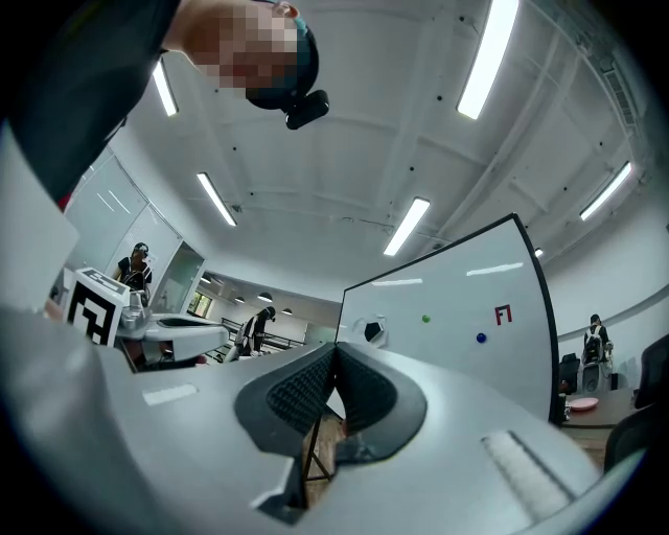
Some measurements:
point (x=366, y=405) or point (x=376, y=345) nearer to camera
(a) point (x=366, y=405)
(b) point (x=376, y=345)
a
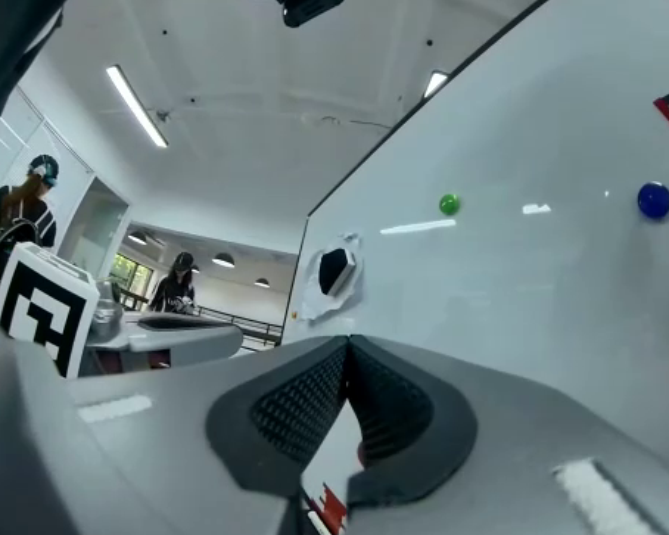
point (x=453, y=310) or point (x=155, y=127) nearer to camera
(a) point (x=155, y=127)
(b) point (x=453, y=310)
b
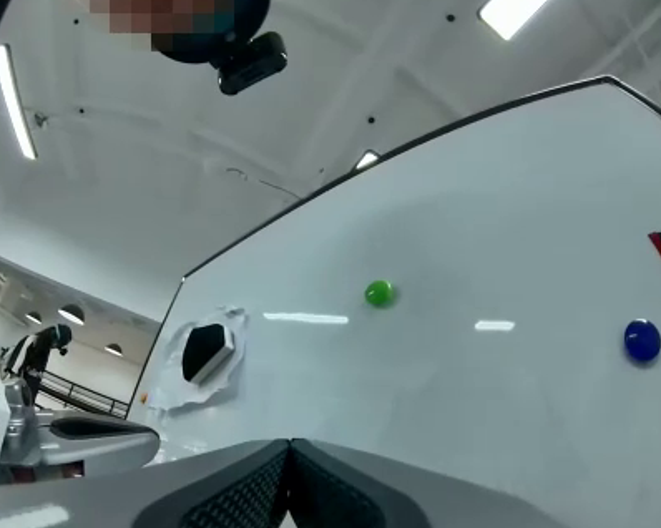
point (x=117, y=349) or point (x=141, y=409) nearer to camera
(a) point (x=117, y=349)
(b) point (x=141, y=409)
b
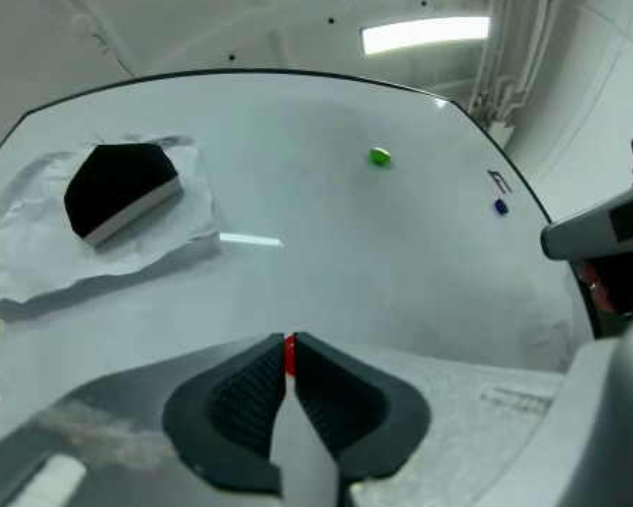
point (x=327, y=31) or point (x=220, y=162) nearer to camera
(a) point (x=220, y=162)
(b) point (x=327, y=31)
a
